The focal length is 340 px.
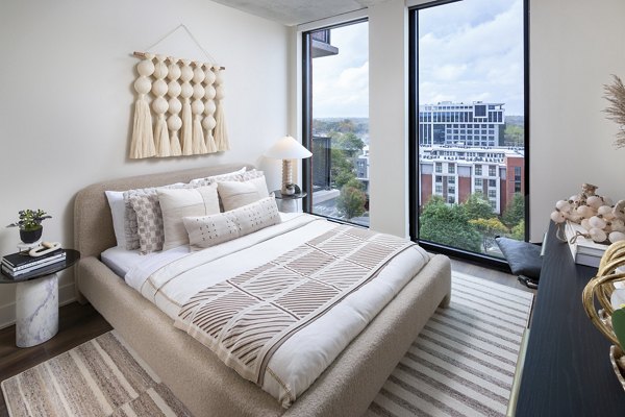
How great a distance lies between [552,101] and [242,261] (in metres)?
2.63

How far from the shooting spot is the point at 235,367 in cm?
136

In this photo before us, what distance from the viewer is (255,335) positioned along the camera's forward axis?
1413mm

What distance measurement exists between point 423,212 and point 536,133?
127 centimetres

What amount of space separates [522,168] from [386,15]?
1981 millimetres

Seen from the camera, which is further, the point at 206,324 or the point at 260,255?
the point at 260,255

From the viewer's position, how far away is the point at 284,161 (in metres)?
3.95

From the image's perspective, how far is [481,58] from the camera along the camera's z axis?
3047 mm

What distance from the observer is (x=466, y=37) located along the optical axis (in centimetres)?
312

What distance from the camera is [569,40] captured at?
2500 millimetres

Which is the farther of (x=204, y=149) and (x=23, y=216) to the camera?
(x=204, y=149)

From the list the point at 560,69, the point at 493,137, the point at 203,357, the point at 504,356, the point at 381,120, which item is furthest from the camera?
the point at 381,120

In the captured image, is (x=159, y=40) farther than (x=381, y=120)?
No

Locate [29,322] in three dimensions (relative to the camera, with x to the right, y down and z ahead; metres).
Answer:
(-1.76, 0.71, 2.10)

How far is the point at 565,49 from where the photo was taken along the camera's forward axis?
8.27ft

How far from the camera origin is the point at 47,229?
8.13ft

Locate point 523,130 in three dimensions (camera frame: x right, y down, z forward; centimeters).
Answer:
(179, -66, 287)

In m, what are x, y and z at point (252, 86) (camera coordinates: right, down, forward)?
(-0.67, -1.38, 3.81)

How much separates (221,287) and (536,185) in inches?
103

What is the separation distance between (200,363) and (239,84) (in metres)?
2.99

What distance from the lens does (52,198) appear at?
8.09 ft

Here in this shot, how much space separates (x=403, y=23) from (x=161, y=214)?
9.37ft

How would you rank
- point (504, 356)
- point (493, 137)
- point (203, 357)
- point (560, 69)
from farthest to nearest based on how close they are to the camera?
point (493, 137) → point (560, 69) → point (504, 356) → point (203, 357)
